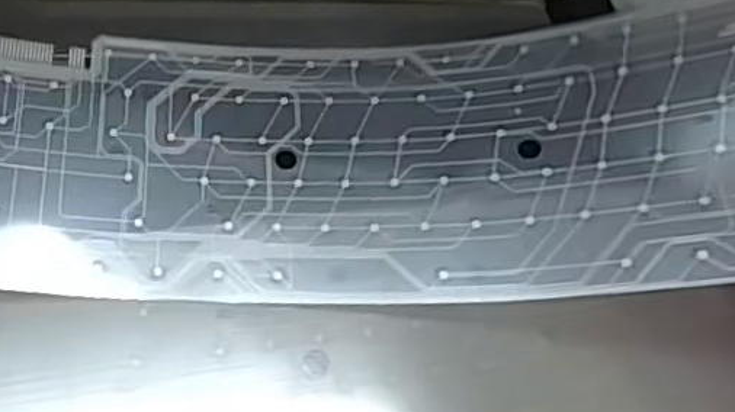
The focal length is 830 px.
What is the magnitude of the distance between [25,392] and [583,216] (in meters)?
0.211

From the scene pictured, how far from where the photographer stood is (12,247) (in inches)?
11.54

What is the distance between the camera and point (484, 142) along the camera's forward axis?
34.8cm

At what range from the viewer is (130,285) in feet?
1.001

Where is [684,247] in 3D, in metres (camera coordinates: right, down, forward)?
(0.103, 0.013, 0.319)

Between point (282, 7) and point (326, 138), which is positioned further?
point (282, 7)

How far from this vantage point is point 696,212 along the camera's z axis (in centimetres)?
32.3

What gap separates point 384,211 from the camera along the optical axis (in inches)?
13.20

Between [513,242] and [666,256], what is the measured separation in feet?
0.159

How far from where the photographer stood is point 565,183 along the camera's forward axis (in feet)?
1.105

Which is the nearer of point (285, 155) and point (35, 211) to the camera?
point (35, 211)

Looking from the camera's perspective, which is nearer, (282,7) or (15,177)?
(15,177)

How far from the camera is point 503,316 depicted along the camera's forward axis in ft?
1.124

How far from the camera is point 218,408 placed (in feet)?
0.967

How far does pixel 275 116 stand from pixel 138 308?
99mm

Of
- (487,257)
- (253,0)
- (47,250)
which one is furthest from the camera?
(253,0)

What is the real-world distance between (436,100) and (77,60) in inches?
5.91

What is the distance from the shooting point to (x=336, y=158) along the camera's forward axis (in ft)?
1.124

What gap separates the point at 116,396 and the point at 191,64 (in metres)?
0.141

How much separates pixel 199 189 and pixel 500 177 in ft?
0.381

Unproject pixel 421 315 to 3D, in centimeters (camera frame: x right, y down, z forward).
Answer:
(1.8, 4.1, 33.2)

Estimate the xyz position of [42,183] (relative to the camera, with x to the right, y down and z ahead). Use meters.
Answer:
(-0.126, -0.008, 0.306)

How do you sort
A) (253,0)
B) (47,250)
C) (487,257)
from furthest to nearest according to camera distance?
(253,0)
(487,257)
(47,250)
